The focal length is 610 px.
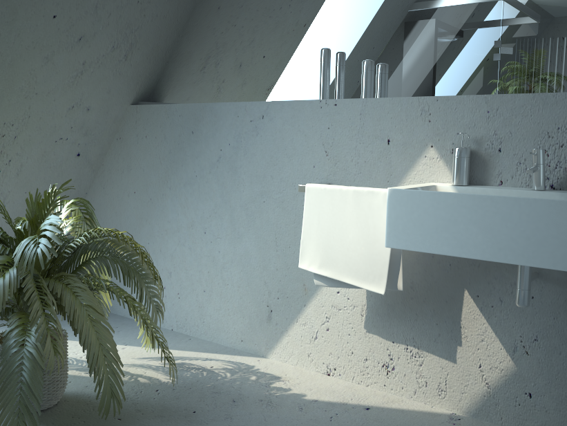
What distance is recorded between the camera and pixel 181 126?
317 cm

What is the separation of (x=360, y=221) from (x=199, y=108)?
117 centimetres

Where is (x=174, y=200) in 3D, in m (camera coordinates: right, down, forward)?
(-0.58, -0.07, 3.25)

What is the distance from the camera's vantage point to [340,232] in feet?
7.98

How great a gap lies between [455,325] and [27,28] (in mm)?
2184

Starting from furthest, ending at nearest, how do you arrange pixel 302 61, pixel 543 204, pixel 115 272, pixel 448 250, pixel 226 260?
pixel 226 260 → pixel 302 61 → pixel 115 272 → pixel 448 250 → pixel 543 204

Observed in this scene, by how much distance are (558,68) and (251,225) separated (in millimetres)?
1469

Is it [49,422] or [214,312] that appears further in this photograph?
[214,312]

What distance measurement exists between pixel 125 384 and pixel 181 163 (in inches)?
45.8

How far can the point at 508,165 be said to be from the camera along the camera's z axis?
88.3 inches

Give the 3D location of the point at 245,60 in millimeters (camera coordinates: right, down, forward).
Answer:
(-190, -762, 3045)

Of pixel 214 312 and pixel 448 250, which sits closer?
pixel 448 250

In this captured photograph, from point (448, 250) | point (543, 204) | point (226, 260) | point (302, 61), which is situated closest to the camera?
point (543, 204)

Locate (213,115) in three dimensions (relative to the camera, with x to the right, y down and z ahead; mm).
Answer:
(-353, -485, 3041)

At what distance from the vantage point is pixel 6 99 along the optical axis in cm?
281

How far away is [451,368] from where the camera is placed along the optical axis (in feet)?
7.99

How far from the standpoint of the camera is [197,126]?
3110mm

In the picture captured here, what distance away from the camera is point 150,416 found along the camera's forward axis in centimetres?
231

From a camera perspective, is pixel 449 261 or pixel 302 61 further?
pixel 302 61

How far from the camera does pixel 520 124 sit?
2.21 metres

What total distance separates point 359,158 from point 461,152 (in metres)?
0.46

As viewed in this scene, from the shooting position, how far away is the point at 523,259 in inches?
72.9

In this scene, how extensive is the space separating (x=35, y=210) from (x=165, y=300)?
49.9 inches
